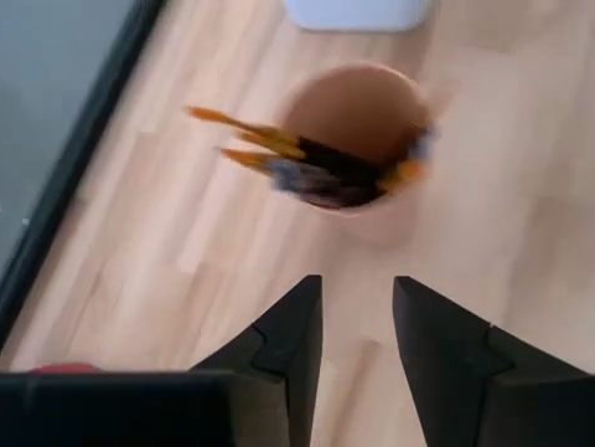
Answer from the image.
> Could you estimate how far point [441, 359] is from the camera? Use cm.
It's roughly 7.1 cm from the lens.
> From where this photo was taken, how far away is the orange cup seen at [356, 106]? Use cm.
About 21.6 cm.
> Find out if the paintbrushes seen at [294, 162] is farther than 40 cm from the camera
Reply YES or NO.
NO
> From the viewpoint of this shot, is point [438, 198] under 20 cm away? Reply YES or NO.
NO
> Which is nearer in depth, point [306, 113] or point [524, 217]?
Going with point [306, 113].
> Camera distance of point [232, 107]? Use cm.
36.7 cm, roughly.
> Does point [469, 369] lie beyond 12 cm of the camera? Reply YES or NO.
NO
